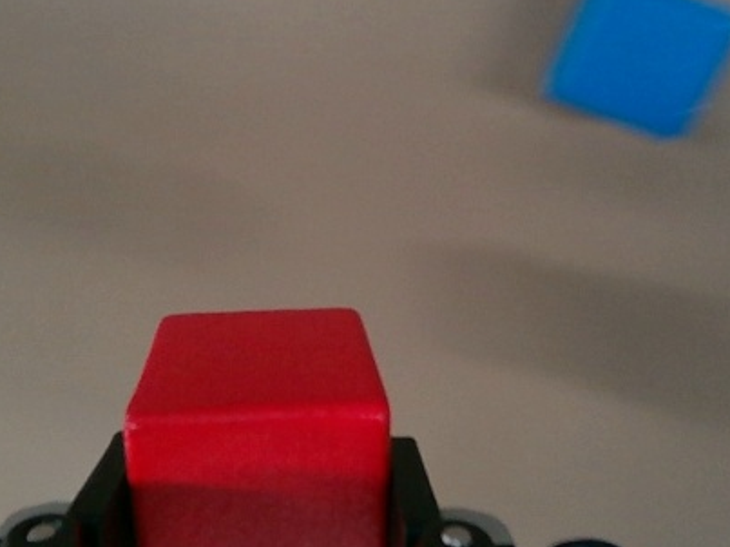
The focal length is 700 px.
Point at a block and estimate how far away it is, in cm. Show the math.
Pixel: (259, 410)
Endpoints: (129, 472), (388, 461)
Size in the image = √((388 - 129)² + (472 - 461)²) = 259 px
Real size ≈ 4.9 cm
Distance = focal length · real size / size in the image = 700 · 4.9 / 259 = 13.2 cm
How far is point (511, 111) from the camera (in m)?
0.311
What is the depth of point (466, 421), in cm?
36.9
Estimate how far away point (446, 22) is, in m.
0.306
